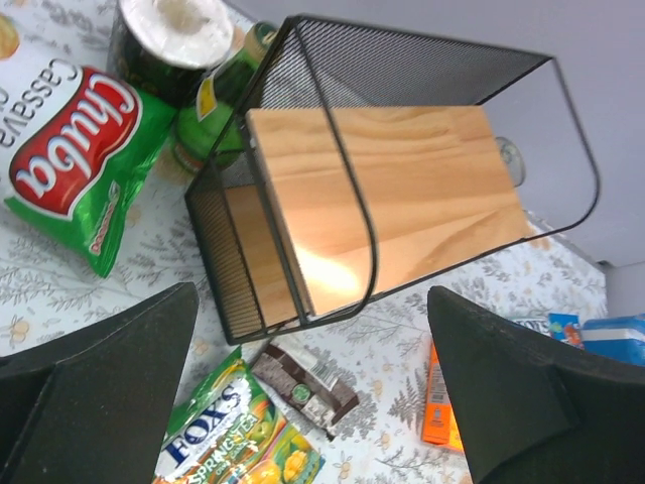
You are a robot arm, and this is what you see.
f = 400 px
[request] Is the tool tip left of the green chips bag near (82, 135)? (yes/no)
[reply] No
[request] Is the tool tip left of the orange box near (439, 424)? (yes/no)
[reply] Yes
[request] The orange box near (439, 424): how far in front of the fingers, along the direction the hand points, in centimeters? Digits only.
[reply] 5.6
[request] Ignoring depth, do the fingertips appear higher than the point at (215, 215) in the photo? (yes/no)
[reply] No
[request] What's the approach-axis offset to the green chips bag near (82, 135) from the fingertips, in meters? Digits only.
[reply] 0.171
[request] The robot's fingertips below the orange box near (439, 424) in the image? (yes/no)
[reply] No
